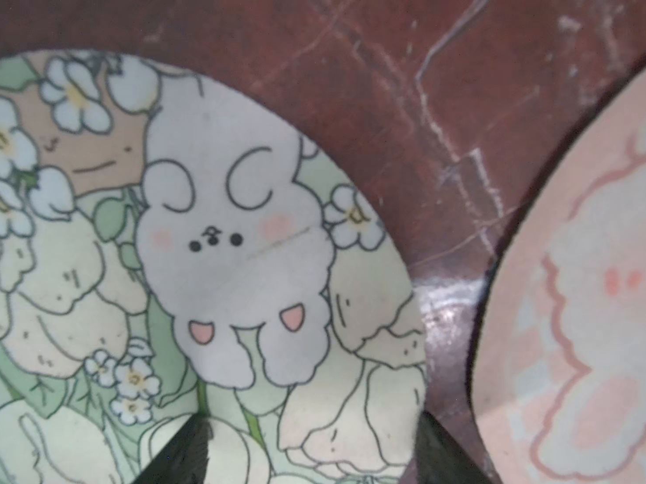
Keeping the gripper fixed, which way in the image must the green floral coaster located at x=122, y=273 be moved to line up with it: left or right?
right
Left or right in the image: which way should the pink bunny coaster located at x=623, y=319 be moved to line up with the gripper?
left
